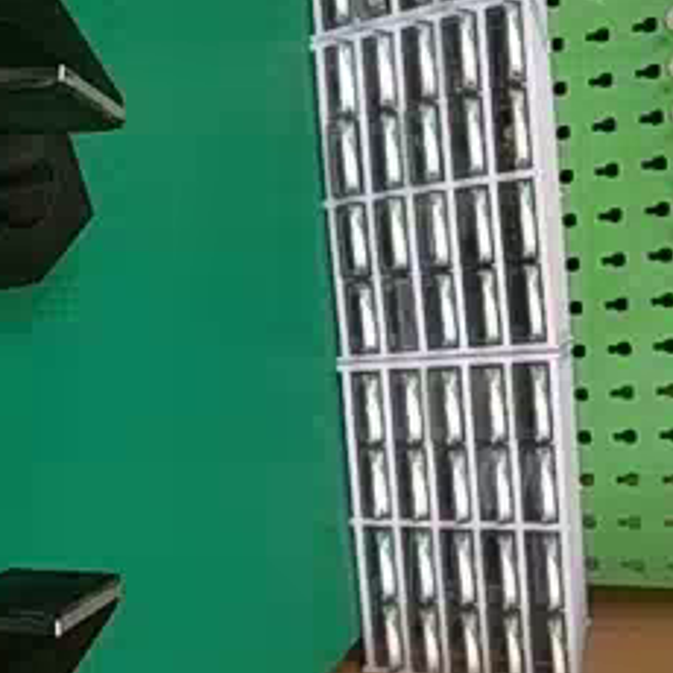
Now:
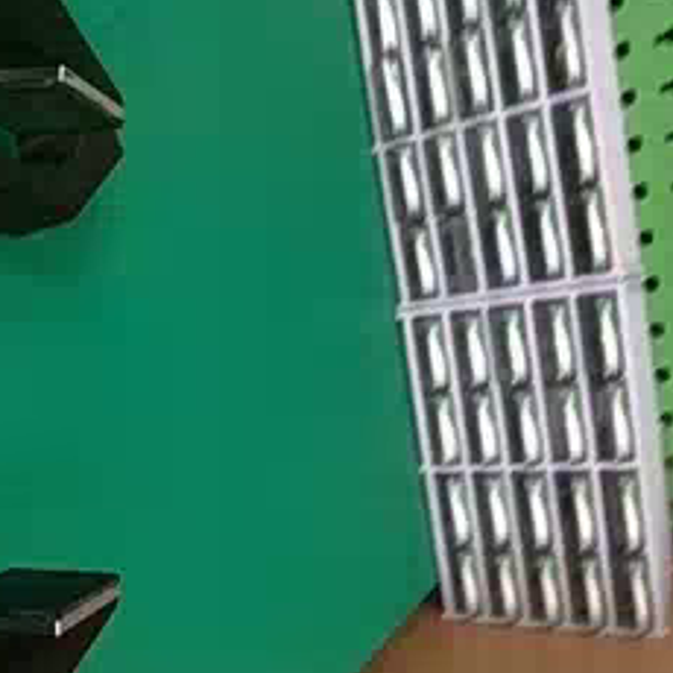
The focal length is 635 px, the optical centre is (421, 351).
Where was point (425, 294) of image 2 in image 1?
[366, 349]
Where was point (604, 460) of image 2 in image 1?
[530, 521]
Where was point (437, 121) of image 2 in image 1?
[389, 184]
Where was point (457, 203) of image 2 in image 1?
[404, 265]
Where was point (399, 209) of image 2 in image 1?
[346, 264]
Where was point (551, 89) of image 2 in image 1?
[500, 167]
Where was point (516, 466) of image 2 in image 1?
[445, 523]
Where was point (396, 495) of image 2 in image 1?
[325, 549]
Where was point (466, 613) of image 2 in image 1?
[388, 667]
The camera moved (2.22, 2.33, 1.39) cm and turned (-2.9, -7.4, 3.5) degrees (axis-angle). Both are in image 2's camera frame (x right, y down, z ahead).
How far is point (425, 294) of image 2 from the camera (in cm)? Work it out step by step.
In image 1: (366, 349)
Lens distortion: small
Without the rotation = (366, 349) rotated by (2.9, 7.4, -3.5) degrees = (447, 318)
Disparity in y = 318 - 294 = 24 px
Pixels from centre = 318 - 351 = -33 px
Depth = (focal length · move down - pixels from centre · move ahead) / disparity = (635 · 2.33 - (-33) · 1.39) / 24 = (1479.55 - (-45.87)) / 24 = 1525.42 / 24 = 63.6 cm
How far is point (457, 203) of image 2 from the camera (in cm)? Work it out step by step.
In image 1: (404, 265)
Lens distortion: small
Without the rotation = (404, 265) rotated by (2.9, 7.4, -3.5) degrees = (480, 230)
Disparity in y = 230 - 203 = 27 px
Pixels from centre = 230 - 351 = -121 px
Depth = (focal length · move down - pixels from centre · move ahead) / disparity = (635 · 2.33 - (-121) · 1.39) / 27 = (1479.55 - (-168.19)) / 27 = 1647.74 / 27 = 61.0 cm
